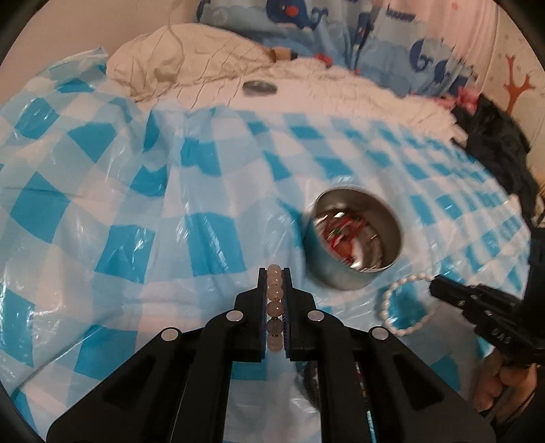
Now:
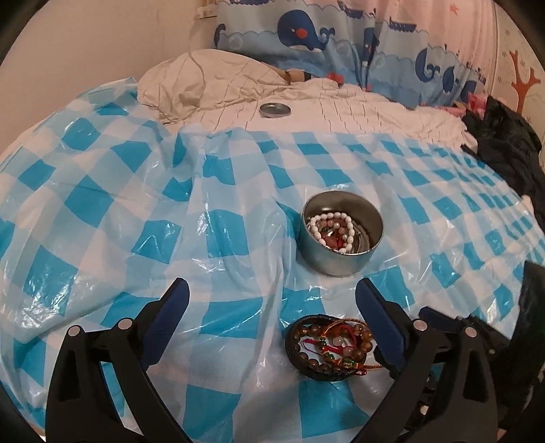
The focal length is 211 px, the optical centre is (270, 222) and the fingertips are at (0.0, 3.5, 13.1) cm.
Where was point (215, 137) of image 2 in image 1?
[195, 115]
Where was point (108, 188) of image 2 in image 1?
[62, 186]
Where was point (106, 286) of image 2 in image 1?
[71, 323]
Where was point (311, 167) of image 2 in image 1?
[309, 155]
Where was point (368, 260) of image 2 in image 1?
[383, 272]
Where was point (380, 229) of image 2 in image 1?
[397, 237]
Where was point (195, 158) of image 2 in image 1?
[170, 140]
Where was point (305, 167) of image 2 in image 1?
[302, 155]
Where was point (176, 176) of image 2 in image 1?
[147, 164]
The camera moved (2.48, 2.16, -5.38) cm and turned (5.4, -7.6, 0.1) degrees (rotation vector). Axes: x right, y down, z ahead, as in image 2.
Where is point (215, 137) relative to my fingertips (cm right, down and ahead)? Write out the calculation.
Match in image 1: (195, 115)
Lens distortion: too large to triangulate
Depth ~ 31.0 cm
Right of the camera ~ -8.8 cm
Down from the camera ~ -13.6 cm
Offset = (right, down, depth) - fingertips = (-8.8, -13.6, 31.0) - (0.0, 3.5, 13.1) = (-8.8, -17.1, 17.9) cm
If I closed now, would that point be between the fingertips? no
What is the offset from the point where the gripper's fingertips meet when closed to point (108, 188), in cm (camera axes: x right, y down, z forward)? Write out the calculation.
Match in image 1: (62, 186)
Lens distortion: too large to triangulate
Depth ~ 20.2 cm
Right of the camera ~ -20.2 cm
Down from the camera ~ -4.2 cm
Offset = (right, down, depth) - fingertips = (-20.2, -4.2, 20.2) - (0.0, 3.5, 13.1) = (-20.2, -7.7, 7.1) cm
If I closed now, would that point be between the fingertips? no
